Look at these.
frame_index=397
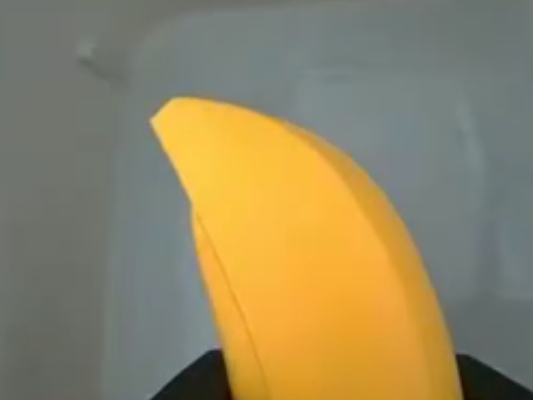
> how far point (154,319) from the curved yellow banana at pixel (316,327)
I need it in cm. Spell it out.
ten centimetres
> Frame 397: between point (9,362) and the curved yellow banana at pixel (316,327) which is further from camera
point (9,362)
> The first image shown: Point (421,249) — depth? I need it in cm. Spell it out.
seventeen centimetres
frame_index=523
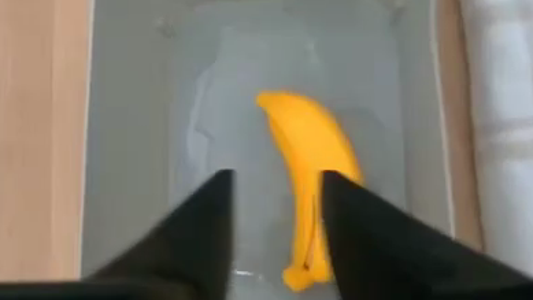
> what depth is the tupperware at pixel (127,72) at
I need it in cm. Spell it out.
nineteen centimetres
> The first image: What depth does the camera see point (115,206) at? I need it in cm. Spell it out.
nineteen centimetres
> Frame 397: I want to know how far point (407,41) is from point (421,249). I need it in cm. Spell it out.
five centimetres
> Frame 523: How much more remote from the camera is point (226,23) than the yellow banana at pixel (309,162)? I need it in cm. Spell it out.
four centimetres
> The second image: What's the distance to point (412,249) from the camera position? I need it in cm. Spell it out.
seven centimetres
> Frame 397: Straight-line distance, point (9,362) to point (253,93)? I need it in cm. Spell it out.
nine centimetres
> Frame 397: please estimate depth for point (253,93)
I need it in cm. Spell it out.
eighteen centimetres
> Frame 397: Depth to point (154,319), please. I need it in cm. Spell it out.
eighteen centimetres
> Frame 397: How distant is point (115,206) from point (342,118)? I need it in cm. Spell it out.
six centimetres
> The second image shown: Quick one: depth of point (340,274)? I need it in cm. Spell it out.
nine centimetres
